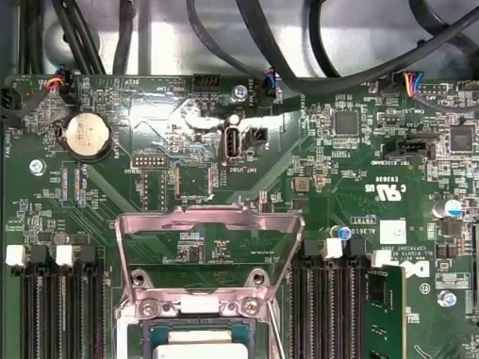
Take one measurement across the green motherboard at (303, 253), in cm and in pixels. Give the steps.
Real size ~ 21.9 cm
Edges: (6, 252), (474, 255)
Size in the image = sqrt((474 - 6)**2 + (255 - 252)**2) = 468 px
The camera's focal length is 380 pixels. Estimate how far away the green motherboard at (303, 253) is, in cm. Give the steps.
Depth = focal length * real size / size in the image = 380 * 21.9 / 468 = 17.8 cm
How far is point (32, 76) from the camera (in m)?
0.175
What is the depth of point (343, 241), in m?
0.165
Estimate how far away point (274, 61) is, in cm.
14.4
